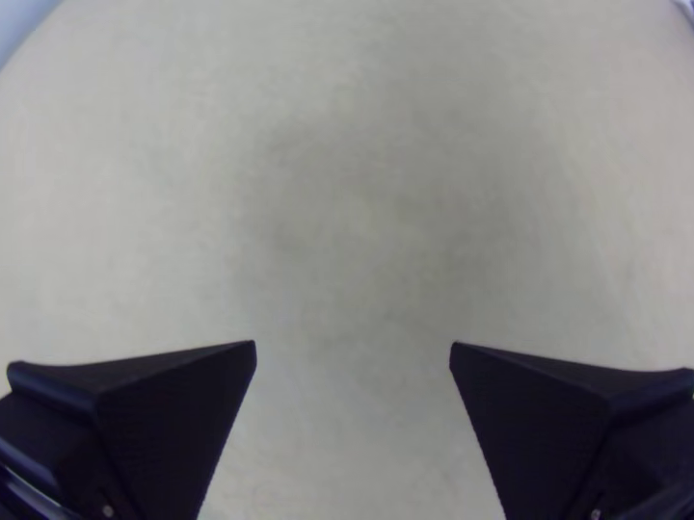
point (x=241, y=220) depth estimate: 0.17 m.
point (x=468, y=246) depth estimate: 0.17 m.
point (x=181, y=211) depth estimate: 0.17 m.
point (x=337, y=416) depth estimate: 0.17 m.
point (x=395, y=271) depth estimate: 0.17 m.
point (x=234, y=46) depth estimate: 0.16 m.
